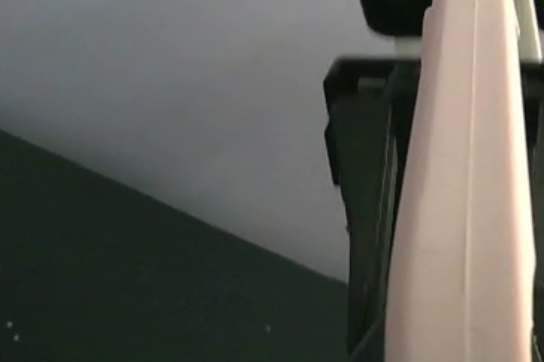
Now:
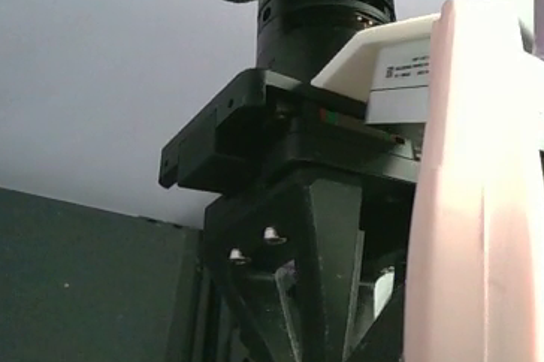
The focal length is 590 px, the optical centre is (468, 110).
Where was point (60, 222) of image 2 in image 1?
[271, 271]
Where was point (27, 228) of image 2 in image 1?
[245, 271]
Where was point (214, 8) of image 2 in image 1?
hidden
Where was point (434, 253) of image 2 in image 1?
moved
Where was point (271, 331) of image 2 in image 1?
moved
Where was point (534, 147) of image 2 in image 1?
moved
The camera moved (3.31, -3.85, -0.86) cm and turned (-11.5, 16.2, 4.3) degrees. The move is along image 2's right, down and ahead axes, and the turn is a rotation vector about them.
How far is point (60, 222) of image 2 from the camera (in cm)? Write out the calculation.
Same point in image 1: (271, 271)
Lens distortion: too large to triangulate
Depth ≈ 58.7 cm
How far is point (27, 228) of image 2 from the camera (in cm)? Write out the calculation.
Same point in image 1: (245, 271)
Lens distortion: too large to triangulate
Depth ≈ 56.1 cm
